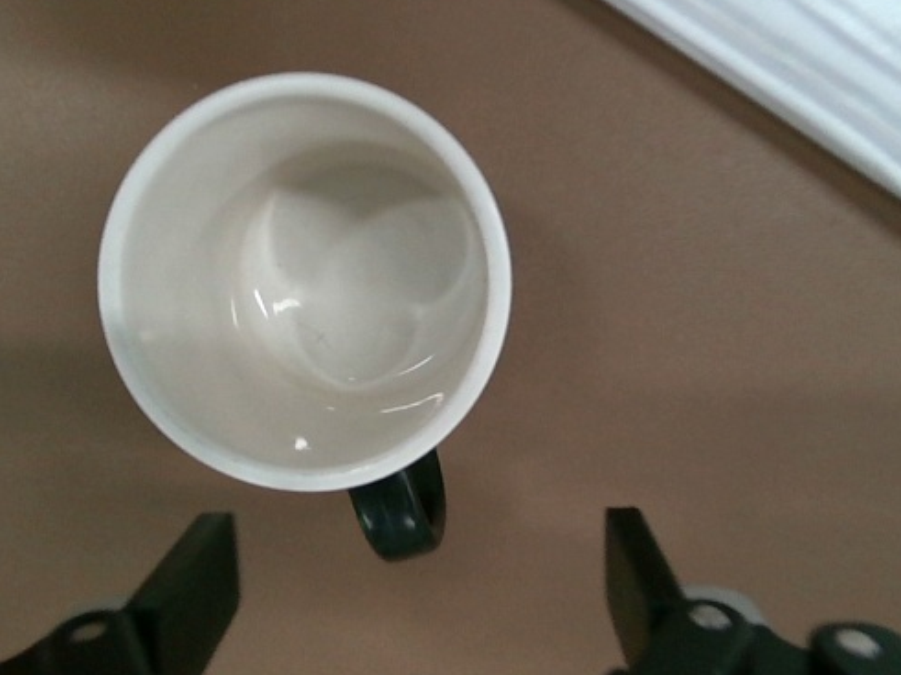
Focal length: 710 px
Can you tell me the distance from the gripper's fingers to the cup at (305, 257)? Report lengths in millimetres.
96 mm
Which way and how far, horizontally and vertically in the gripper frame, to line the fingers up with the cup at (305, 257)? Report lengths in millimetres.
left: 41 mm, up: 56 mm
